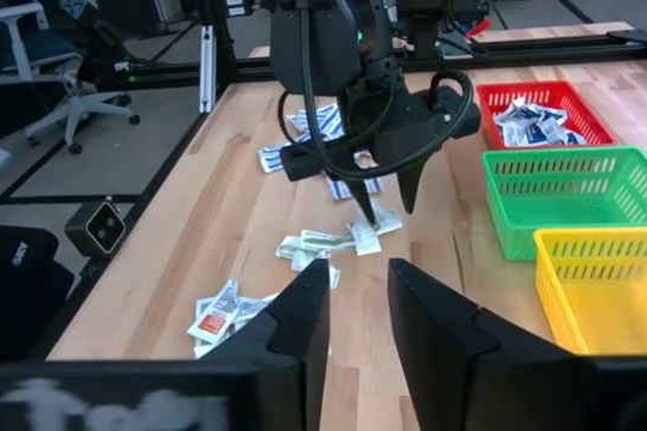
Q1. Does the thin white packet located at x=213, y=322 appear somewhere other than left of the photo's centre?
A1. no

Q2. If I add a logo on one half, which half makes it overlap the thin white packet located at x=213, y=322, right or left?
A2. left

